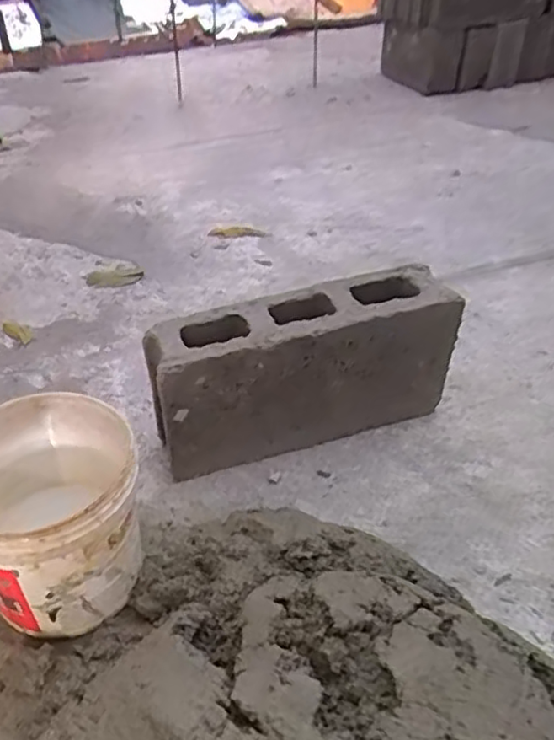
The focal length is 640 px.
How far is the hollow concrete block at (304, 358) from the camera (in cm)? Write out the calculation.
Edges: (153, 405), (459, 328)
Real size ≈ 41.4 cm
Apparent size = √((459 − 153)² + (405 − 328)²) = 316 px
Distance from the camera = focal length × real size / apparent size = 640 × 41.4 / 316 = 83.8 cm
